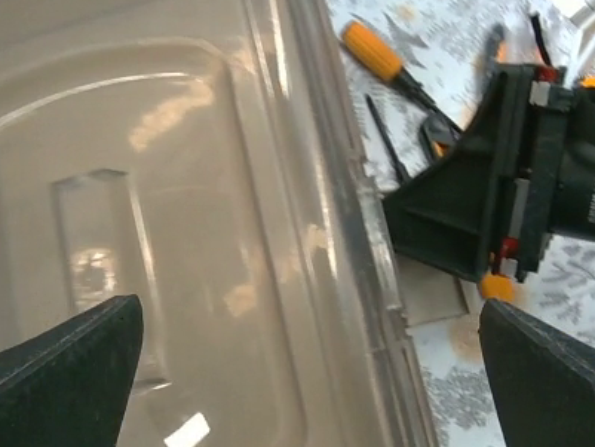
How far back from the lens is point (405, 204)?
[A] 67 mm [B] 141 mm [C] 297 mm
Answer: C
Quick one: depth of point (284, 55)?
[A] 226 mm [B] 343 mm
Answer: A
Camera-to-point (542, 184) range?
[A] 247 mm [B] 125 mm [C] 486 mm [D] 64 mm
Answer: A
